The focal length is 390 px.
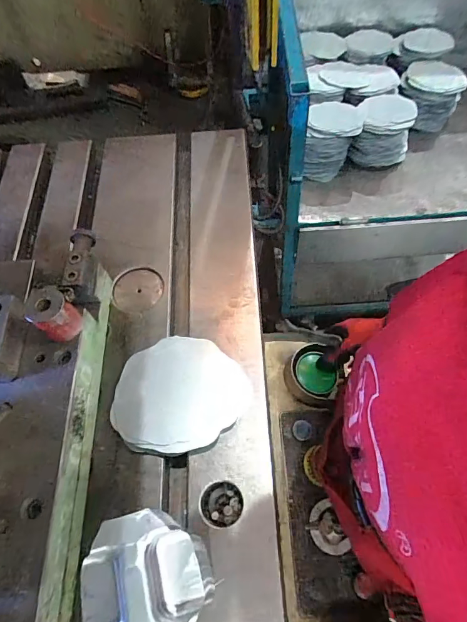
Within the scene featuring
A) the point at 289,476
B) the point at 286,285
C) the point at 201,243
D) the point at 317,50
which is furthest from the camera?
the point at 286,285

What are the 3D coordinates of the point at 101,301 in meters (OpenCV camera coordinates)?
(-0.200, -0.014, 0.592)

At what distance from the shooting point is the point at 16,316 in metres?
0.500

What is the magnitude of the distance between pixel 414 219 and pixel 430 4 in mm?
570

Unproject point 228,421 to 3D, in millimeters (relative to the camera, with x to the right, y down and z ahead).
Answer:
(-7, 148, 523)

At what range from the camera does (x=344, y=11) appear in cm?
107.6

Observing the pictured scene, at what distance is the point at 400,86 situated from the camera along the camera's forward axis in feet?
3.492

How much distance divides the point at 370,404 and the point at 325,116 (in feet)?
3.142

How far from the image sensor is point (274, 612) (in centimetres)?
44.1

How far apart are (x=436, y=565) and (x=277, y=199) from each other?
0.817 m

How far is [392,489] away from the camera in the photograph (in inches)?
10.09

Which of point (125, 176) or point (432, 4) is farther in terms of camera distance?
point (432, 4)

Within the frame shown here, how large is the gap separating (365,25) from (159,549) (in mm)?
1342

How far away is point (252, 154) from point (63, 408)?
1.949 ft

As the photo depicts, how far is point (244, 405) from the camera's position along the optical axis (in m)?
0.538

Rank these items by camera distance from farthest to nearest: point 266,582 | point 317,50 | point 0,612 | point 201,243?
point 317,50 → point 201,243 → point 266,582 → point 0,612

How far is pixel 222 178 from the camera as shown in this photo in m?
0.764

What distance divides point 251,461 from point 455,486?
1.044 feet

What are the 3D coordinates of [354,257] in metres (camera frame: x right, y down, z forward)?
(0.374, -0.166, 1.214)

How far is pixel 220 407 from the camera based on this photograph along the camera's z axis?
533 millimetres

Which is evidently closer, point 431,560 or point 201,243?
point 431,560

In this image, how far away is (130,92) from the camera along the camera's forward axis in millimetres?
2463

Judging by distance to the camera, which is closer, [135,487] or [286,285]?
[135,487]
